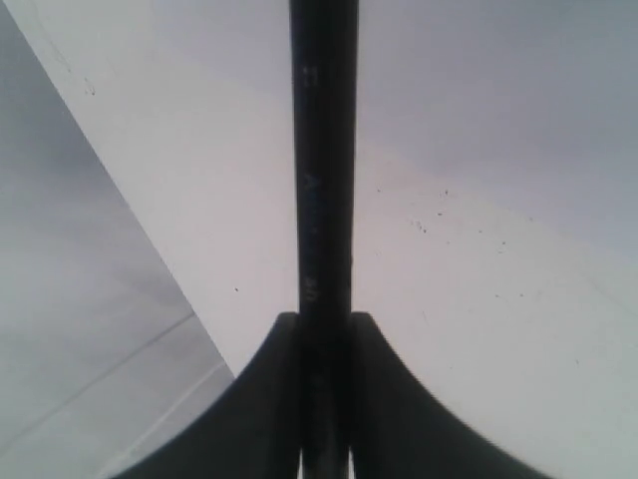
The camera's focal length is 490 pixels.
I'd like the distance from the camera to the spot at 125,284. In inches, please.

14.5 inches

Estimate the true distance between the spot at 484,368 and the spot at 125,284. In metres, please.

0.274 metres

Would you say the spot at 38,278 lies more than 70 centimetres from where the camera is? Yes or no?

No

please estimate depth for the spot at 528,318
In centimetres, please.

16.9 centimetres

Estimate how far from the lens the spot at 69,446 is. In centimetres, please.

32.9 centimetres

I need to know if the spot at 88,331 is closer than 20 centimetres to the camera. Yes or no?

No

